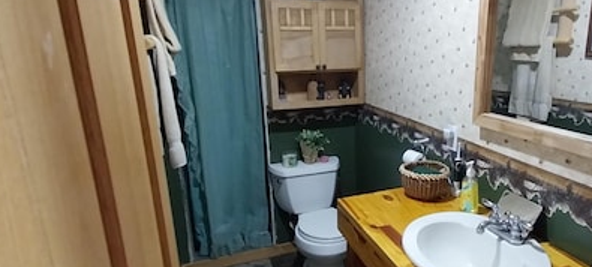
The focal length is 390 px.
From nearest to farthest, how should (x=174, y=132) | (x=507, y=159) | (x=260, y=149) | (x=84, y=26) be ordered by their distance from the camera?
(x=84, y=26) → (x=507, y=159) → (x=174, y=132) → (x=260, y=149)

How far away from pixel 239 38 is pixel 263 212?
3.61ft

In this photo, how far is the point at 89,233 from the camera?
47 cm

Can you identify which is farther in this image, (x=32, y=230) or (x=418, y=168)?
(x=418, y=168)

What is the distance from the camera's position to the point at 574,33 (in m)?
1.04

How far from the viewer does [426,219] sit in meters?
1.33

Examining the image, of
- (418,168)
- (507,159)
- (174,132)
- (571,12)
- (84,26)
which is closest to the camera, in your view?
(84,26)

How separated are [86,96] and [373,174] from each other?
210 centimetres

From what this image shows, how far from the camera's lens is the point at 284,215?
9.02ft

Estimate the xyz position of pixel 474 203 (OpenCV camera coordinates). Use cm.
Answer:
(67, 26, 138)

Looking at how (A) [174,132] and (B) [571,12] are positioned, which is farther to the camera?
(A) [174,132]

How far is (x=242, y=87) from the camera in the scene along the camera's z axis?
8.01 ft

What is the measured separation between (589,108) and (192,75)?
195cm

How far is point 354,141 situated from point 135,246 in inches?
85.9

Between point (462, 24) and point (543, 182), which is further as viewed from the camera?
point (462, 24)

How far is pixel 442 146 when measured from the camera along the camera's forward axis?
1661 mm

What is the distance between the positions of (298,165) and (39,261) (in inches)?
86.0

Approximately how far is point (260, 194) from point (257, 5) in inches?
45.6

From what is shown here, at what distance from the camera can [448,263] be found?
127 cm

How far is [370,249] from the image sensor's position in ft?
4.28

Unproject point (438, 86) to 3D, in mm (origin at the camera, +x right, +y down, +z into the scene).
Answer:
(631, -209, 1671)

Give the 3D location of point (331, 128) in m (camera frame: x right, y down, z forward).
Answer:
(0.25, -0.03, 2.65)

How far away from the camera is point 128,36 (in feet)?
2.49
